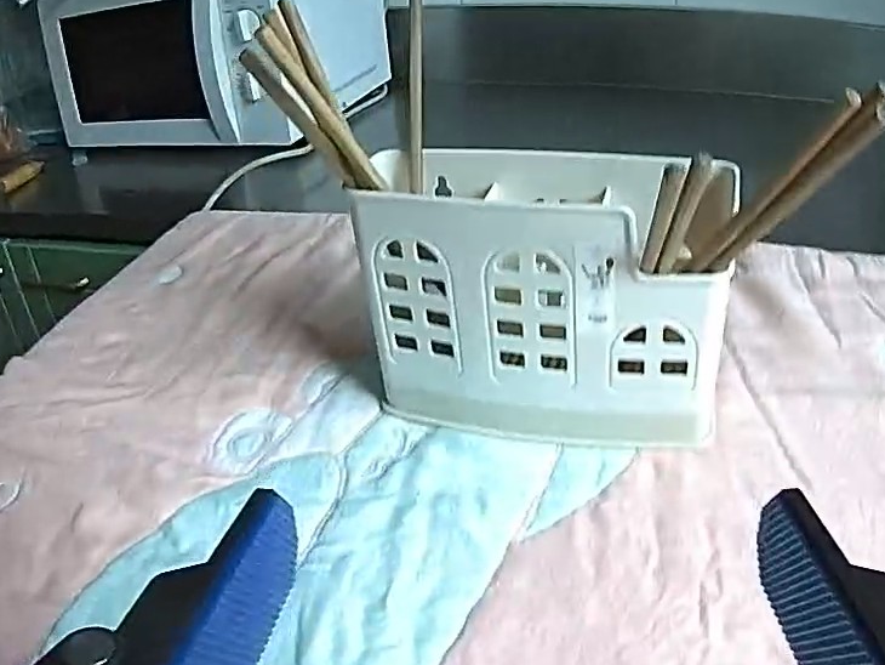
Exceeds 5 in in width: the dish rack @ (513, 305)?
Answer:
Yes
